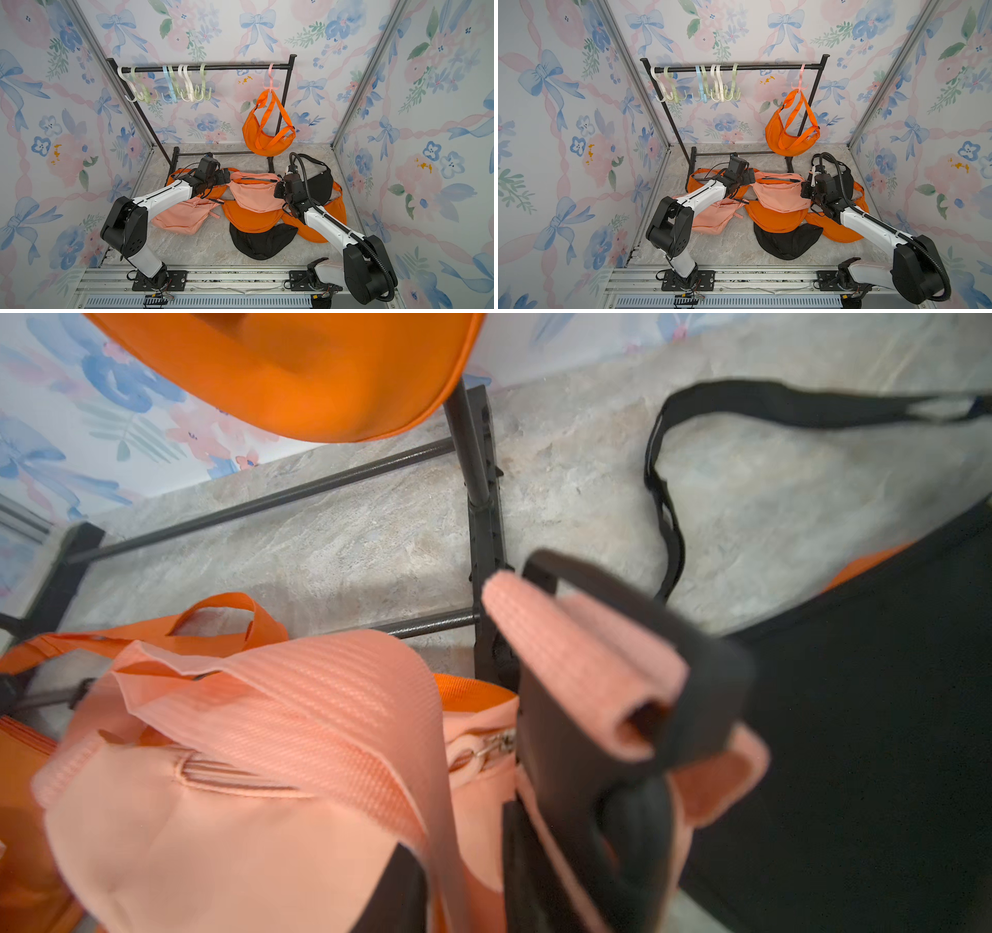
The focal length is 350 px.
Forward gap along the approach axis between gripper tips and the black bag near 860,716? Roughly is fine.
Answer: About 8 cm, forward only.
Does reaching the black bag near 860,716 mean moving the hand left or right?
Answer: The black bag near 860,716? right.
